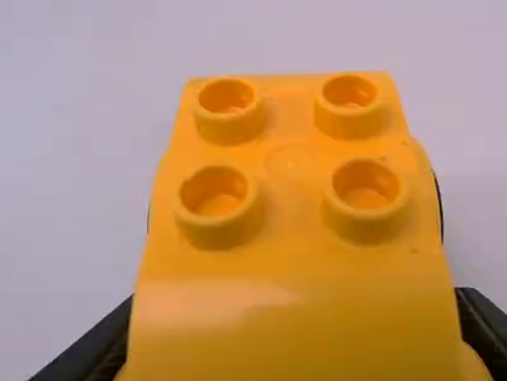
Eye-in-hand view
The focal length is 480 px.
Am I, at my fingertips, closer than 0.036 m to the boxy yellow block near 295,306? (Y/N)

N

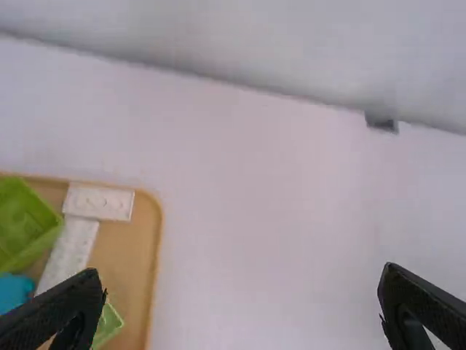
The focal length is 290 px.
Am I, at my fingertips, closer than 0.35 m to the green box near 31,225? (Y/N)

Y

